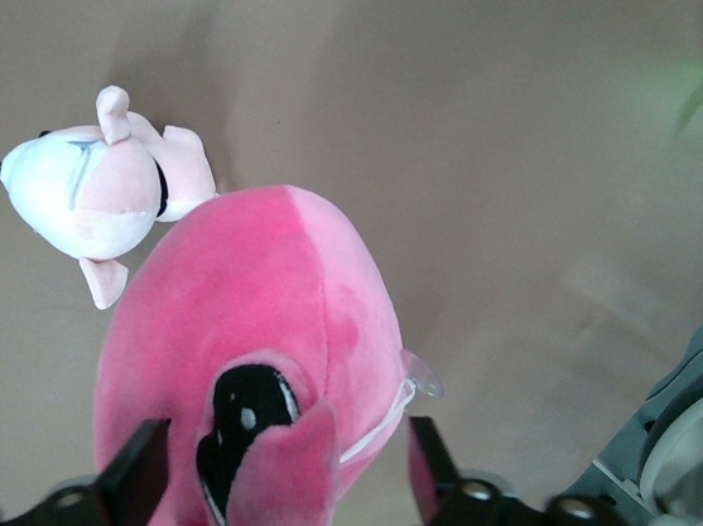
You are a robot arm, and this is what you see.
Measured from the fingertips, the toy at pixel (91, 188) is 261 millimeters away.
